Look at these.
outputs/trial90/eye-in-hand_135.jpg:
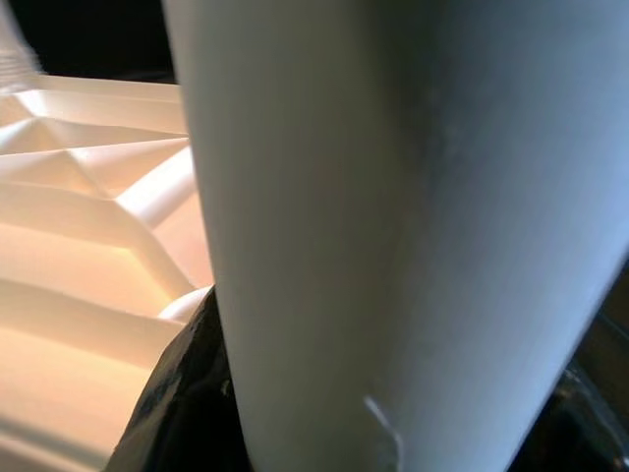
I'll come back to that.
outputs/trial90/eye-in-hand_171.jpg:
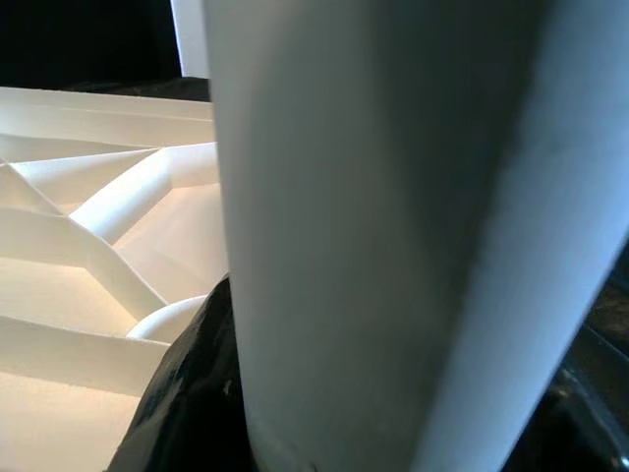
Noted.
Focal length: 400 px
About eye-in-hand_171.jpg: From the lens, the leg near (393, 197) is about 1.7 inches away.
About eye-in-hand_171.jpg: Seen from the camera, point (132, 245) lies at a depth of 8.4 inches.
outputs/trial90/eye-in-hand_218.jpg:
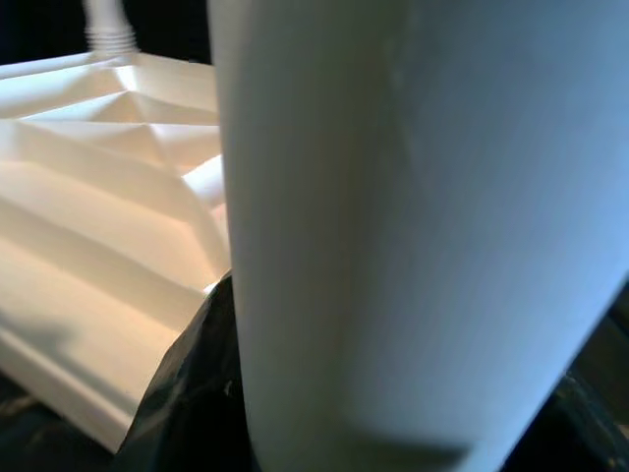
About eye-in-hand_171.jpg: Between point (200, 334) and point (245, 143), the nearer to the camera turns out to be point (245, 143).
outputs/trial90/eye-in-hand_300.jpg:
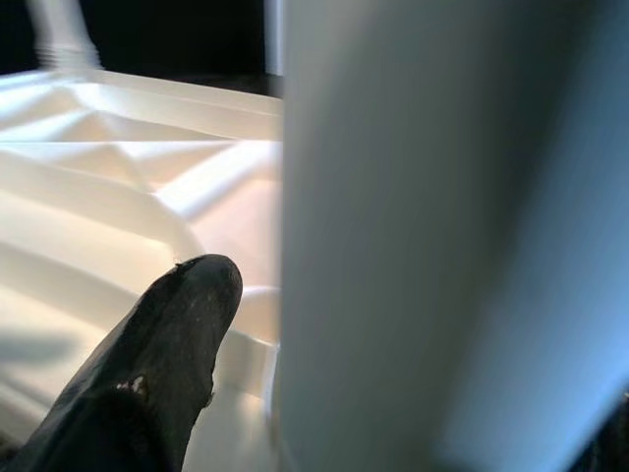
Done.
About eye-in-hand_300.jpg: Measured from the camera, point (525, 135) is 2.7 inches away.
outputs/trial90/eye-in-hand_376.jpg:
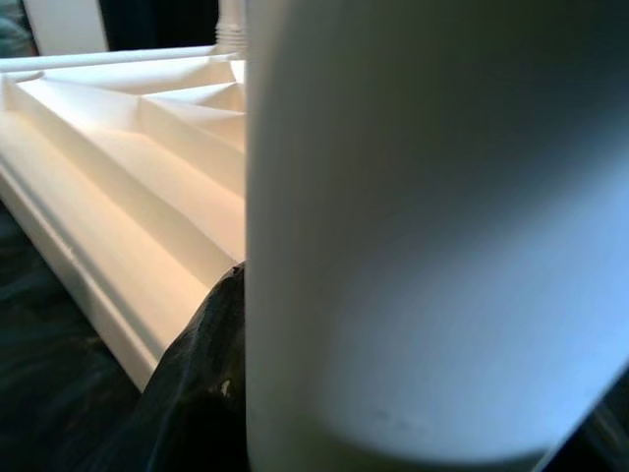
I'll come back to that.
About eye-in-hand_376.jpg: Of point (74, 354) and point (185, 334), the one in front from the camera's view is point (185, 334).
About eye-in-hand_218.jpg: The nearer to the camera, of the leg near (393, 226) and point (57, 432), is the leg near (393, 226).
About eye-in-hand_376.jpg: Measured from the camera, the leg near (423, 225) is 1.8 inches away.
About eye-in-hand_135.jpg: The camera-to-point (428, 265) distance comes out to 1.8 inches.
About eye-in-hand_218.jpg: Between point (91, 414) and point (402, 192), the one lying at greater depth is point (91, 414).
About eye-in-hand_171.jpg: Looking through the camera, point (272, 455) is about 2.4 inches away.
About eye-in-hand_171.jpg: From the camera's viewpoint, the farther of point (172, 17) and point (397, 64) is point (172, 17).
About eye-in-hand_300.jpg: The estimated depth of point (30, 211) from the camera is 9.0 inches.
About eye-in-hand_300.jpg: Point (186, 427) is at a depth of 2.7 inches.
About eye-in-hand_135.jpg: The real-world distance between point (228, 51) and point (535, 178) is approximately 1.4 inches.
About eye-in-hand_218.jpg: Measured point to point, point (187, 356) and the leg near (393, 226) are 1.5 inches apart.
